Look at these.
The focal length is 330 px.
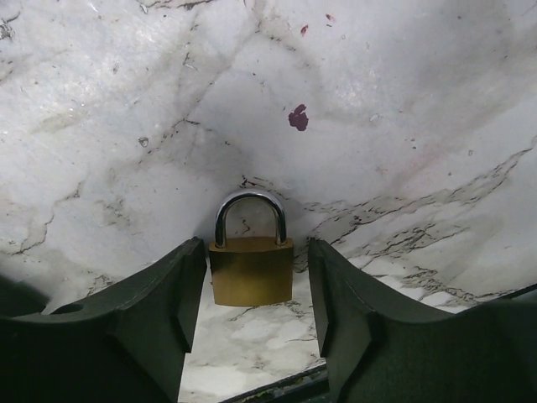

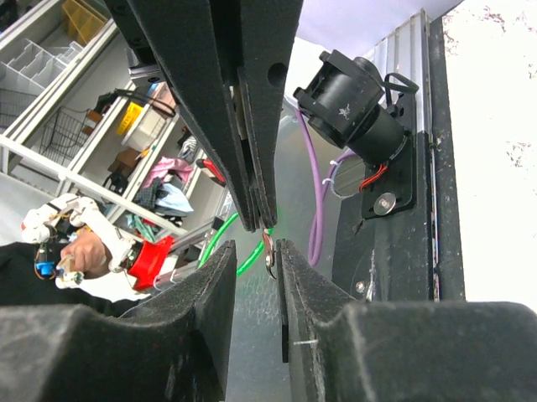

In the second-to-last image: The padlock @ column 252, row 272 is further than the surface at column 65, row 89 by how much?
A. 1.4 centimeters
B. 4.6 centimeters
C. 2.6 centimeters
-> C
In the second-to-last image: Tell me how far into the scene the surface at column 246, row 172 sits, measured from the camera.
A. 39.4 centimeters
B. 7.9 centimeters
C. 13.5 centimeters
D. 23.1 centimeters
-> C
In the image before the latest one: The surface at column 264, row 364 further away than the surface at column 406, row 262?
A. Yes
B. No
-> A
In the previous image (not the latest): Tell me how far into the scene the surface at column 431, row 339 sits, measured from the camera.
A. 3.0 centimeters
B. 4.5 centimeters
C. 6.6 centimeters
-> B
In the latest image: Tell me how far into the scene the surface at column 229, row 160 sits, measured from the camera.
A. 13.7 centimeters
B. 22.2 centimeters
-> A
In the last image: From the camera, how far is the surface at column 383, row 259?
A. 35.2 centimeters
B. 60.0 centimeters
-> A
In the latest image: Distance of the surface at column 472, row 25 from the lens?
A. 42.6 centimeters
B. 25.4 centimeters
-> A
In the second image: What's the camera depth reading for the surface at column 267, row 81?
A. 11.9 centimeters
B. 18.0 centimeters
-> A
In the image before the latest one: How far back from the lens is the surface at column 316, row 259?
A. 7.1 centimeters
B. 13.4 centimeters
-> B
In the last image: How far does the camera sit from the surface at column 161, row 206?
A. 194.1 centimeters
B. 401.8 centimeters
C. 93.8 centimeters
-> A
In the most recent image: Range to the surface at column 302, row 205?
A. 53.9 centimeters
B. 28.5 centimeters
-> A
